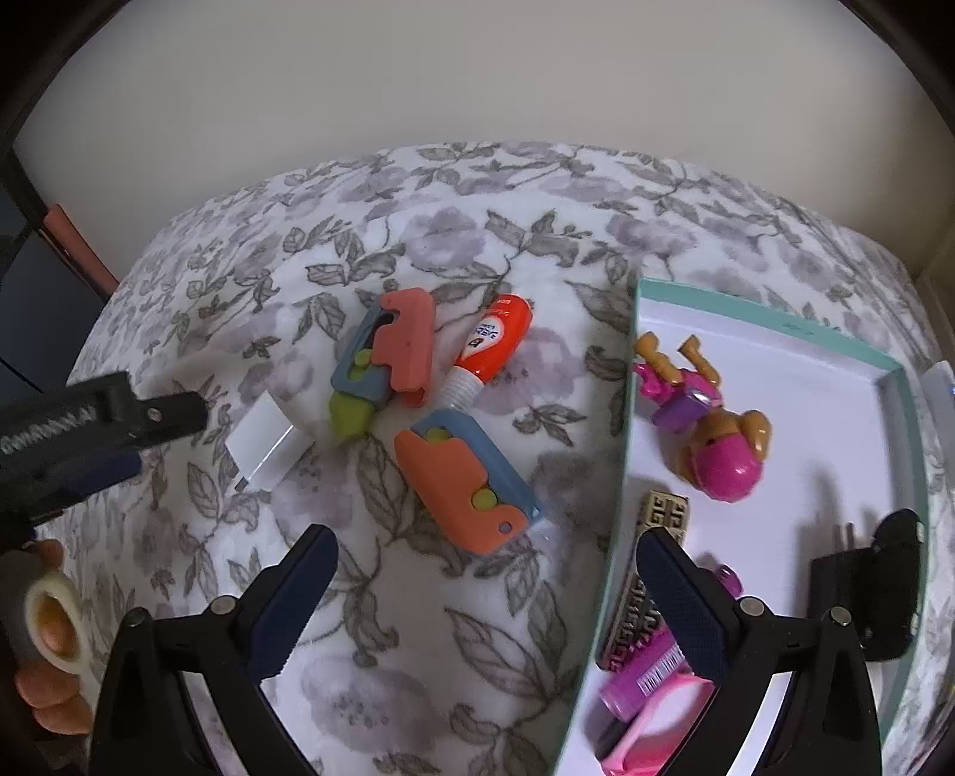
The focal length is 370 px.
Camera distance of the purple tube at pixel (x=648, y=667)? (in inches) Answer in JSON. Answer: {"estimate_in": 4.1}
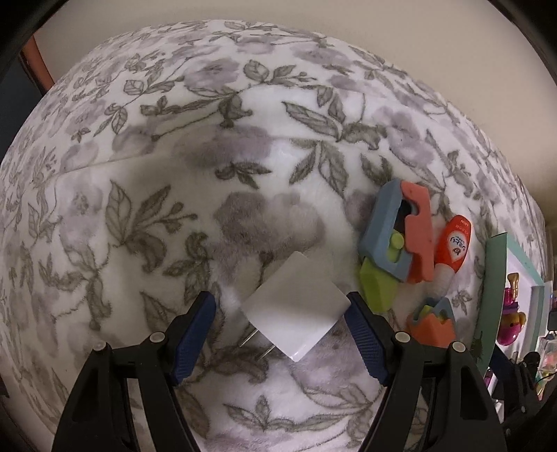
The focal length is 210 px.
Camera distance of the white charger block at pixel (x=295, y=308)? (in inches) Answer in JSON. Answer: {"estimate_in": 3.8}
